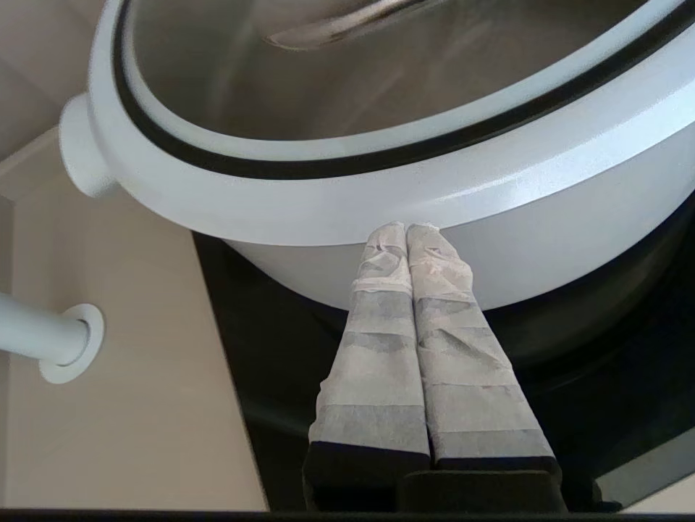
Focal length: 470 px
Q1. Estimate the real-world distance between the pot at (553, 217) and pixel (91, 285). A rough figure will do.
A1. About 330 millimetres.

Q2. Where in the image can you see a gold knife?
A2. I don't see a gold knife.

Q3. Need the closer of pixel (232, 214) and pixel (514, 328) to the camera.
A3. Going with pixel (232, 214).

Q4. does pixel (637, 365) exceed 110 millimetres in distance from the camera
True or false?
A4. true

